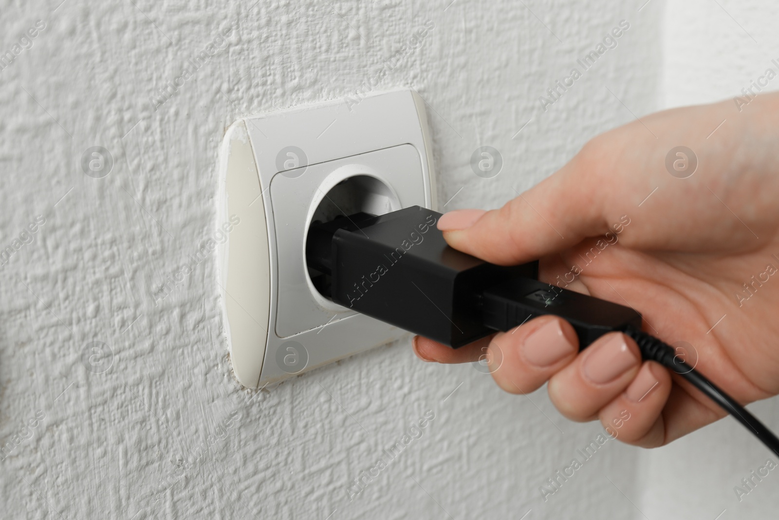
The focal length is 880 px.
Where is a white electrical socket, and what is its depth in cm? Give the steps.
Location: (284, 211)
Endpoints: (244, 384), (365, 97)
Size in the image = √((365 - 244)² + (384 - 97)²) = 311 px
Real size ≈ 8.3 cm
Depth = focal length × real size / size in the image = 880 × 8.3 / 311 = 23.5 cm
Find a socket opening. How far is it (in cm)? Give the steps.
Location: (343, 206)
Endpoints: (312, 292), (368, 175)
Size in the image = √((368 - 312)² + (292 - 175)²) = 130 px
Real size ≈ 3.7 cm
Depth = focal length × real size / size in the image = 880 × 3.7 / 130 = 25.0 cm
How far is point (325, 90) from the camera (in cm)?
24.0
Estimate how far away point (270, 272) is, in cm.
22.7
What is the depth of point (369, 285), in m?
0.223
